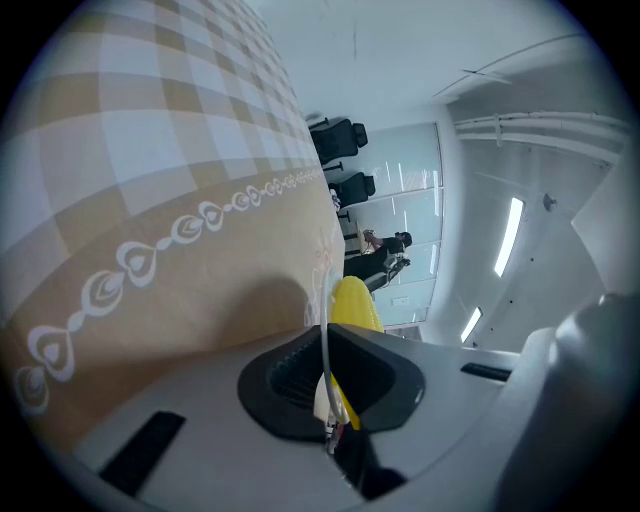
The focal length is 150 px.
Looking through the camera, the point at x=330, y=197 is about 18 in away.
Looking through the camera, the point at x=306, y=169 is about 11 in away.
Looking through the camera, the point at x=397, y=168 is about 83 in away.
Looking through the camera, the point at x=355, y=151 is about 73 in away.
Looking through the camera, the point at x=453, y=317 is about 126 in away.
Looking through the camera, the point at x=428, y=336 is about 145 in away.
